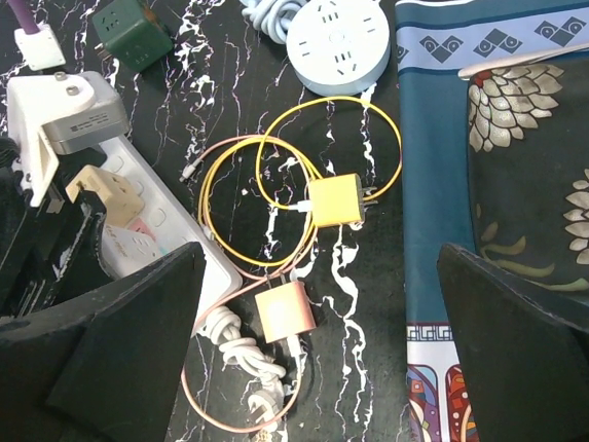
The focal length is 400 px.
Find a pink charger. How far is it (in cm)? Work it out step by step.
Location: (285, 310)
Opposite edges: (277, 287), (291, 335)
Span in the image = sqrt((291 - 277)^2 + (335 - 287)^2) = 50 px
Physical span ≈ 4.2 cm
Depth = focal length * physical span / span in the image = 400 * 4.2 / 50 = 33.6 cm
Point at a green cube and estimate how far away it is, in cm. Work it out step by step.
Location: (126, 21)
Opposite edges: (108, 50), (155, 16)
Span in the image = sqrt((155 - 108)^2 + (50 - 16)^2) = 58 px
Physical span ≈ 6.3 cm
Depth = focal length * physical span / span in the image = 400 * 6.3 / 58 = 43.4 cm
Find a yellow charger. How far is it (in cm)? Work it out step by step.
Location: (336, 198)
Opposite edges: (312, 204), (363, 196)
Span in the image = sqrt((363 - 312)^2 + (204 - 196)^2) = 52 px
Physical span ≈ 4.5 cm
Depth = focal length * physical span / span in the image = 400 * 4.5 / 52 = 34.6 cm
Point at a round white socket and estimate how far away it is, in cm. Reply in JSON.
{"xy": [336, 46], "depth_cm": 38.4}
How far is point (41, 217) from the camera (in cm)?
22.1
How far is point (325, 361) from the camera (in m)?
0.35
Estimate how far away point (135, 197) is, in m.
0.39
